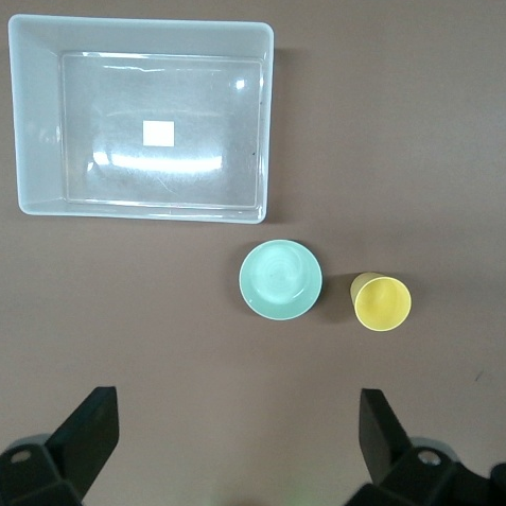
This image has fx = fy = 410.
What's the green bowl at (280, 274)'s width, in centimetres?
12.4 cm
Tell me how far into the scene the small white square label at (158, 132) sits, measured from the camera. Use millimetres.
603 mm
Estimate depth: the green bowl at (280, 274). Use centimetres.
63.8 cm
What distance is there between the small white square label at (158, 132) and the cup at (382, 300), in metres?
0.413 m
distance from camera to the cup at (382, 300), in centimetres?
60.7 cm
